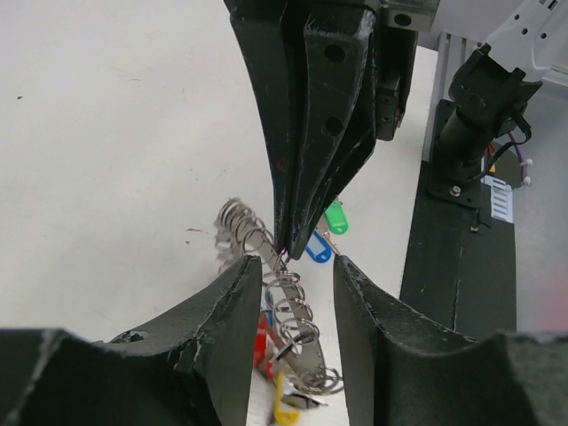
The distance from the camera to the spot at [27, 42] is 58.6 cm.
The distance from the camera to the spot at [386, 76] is 18.5 cm.
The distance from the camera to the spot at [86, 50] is 58.5 cm.
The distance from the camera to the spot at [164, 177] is 47.0 cm.
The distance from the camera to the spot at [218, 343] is 7.5 cm.
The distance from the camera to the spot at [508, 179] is 52.7 cm.
